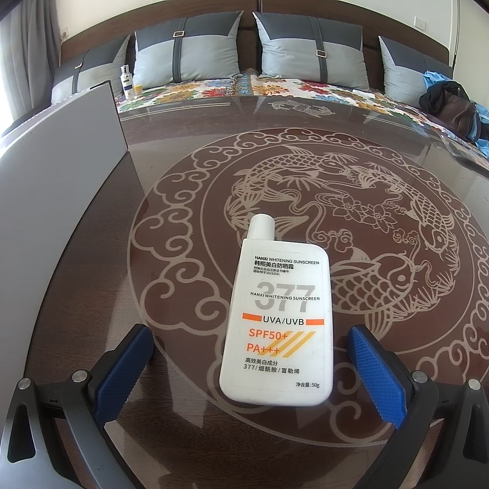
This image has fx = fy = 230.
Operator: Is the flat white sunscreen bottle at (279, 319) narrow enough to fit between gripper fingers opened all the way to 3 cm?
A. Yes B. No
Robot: B. No
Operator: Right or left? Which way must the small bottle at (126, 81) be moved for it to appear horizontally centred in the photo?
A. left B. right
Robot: B. right
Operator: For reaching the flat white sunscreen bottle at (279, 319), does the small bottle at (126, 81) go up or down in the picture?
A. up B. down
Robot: B. down
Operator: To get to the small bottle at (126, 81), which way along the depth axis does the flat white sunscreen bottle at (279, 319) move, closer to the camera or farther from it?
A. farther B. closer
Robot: A. farther
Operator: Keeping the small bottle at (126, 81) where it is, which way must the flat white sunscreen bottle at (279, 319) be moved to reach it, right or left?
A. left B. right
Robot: A. left
